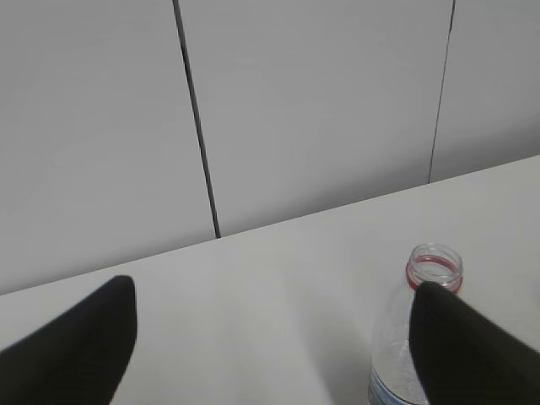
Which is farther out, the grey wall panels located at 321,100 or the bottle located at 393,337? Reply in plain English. Of the grey wall panels located at 321,100 and the bottle located at 393,337, the more remote from the camera is the grey wall panels.
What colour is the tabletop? White
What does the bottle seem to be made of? Clear plastic
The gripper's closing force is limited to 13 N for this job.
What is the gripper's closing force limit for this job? The closing force is limited to 13 N.
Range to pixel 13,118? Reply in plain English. Pixel 13,118 has a depth from the camera of 45.4 centimetres.
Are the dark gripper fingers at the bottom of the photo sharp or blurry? Blurry
